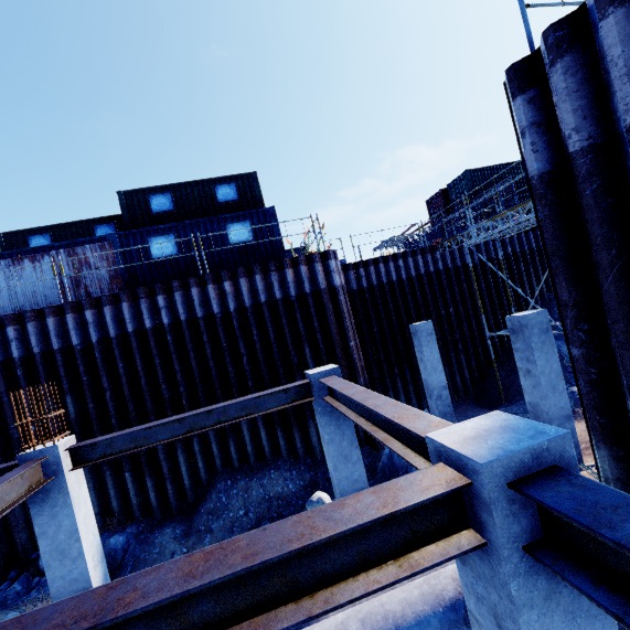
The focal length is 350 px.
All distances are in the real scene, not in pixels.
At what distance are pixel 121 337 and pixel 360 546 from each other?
412 inches

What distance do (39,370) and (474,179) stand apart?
83.7 ft

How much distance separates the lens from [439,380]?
12.7m

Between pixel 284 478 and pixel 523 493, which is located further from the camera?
pixel 284 478

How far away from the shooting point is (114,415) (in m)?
10.3

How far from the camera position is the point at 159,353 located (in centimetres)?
1066

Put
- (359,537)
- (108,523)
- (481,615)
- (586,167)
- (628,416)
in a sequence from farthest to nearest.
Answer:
(108,523) > (628,416) > (586,167) > (481,615) > (359,537)

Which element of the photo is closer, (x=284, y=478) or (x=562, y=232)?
(x=562, y=232)

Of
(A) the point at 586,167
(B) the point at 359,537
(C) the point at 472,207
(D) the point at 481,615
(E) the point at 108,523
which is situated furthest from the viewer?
(C) the point at 472,207

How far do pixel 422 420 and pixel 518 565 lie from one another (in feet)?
4.48

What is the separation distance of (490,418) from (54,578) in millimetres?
7315

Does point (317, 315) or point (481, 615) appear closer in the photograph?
point (481, 615)

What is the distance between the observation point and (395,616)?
12.8ft

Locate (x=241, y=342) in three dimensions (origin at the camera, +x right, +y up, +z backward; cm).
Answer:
(-232, -88, -1110)

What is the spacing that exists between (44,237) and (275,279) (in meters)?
13.0

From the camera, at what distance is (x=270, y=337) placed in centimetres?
1130

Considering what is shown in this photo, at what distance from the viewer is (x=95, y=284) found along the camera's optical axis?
12.7 m

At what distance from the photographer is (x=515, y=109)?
3.99m

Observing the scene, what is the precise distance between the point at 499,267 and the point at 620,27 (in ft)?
54.2

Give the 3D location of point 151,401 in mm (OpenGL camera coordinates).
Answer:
(-4865, -2573, -10511)

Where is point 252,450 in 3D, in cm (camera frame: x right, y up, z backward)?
(-196, -425, -1096)

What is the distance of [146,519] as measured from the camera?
33.4ft

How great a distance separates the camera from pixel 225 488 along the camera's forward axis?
10.3m
